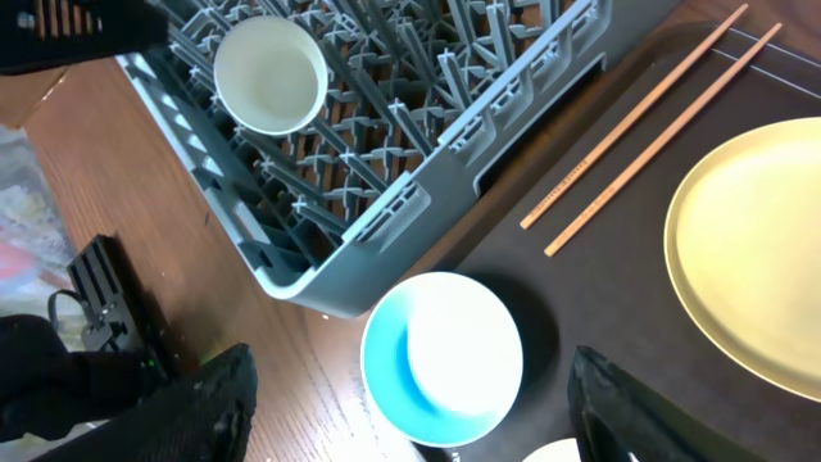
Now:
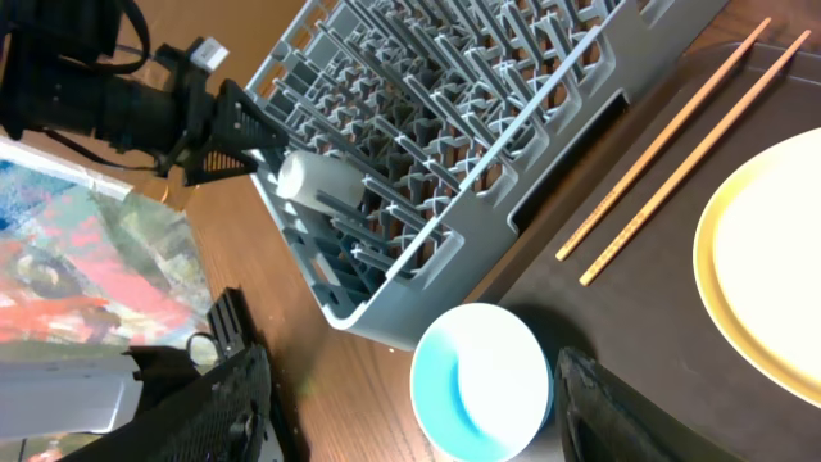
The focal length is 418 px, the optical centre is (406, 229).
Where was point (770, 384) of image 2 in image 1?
[716, 357]
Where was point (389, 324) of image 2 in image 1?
[336, 292]
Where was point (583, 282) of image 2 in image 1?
[547, 253]
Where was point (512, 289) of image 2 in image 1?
[470, 256]
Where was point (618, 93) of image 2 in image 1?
[600, 57]
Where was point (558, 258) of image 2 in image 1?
[522, 226]
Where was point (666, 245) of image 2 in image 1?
[632, 221]
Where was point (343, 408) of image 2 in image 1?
[264, 382]
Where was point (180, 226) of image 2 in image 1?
[15, 149]
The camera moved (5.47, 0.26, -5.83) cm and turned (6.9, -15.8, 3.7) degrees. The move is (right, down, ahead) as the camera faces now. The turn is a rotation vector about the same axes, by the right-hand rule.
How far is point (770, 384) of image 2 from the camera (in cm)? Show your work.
Match in image 1: (716, 357)
Lens distortion: small
With the camera's turn undone = (716, 357) rotated by (-6.9, 15.8, -3.7) degrees = (990, 435)
Shift in x = 990 - 770 = 220 px
Pixels from centre = 990 - 406 = 584 px
Depth = (focal length * move right - pixels from centre * move ahead) / shift = (418 * 5.47 - 584 * (-5.83)) / 220 = (2286.46 - (-3404.72)) / 220 = 5691.18 / 220 = 25.9 cm
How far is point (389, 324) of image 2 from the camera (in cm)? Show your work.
Match in image 1: (336, 292)
Lens distortion: small
With the camera's turn undone = (336, 292) rotated by (-6.9, 15.8, -3.7) degrees = (458, 345)
Shift in x = 458 - 389 = 69 px
Pixels from centre = 458 - 406 = 52 px
Depth = (focal length * move right - pixels from centre * move ahead) / shift = (418 * 5.47 - 52 * (-5.83)) / 69 = (2286.46 - (-303.16)) / 69 = 2589.62 / 69 = 37.5 cm
